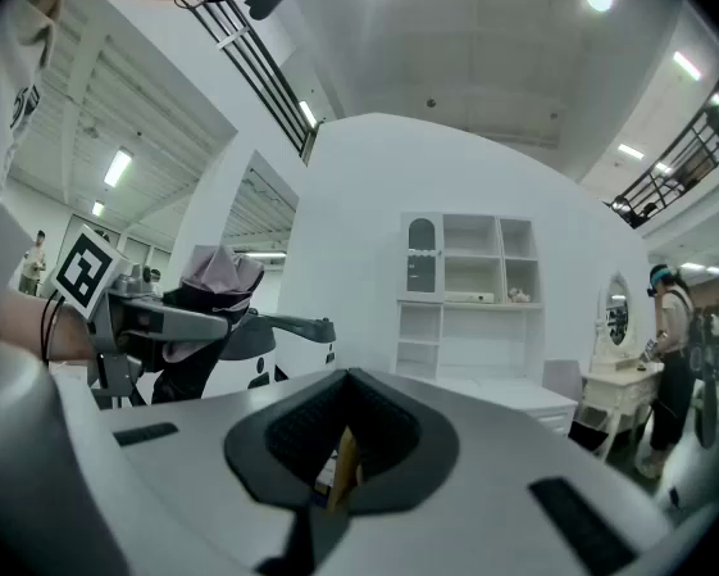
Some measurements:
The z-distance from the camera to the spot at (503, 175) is 1.18 m.
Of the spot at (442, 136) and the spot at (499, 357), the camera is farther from the spot at (442, 136).
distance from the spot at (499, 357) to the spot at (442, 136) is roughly 1.78 m
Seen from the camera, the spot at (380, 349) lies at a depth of 1.21 m.
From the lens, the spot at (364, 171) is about 1.44 m away.
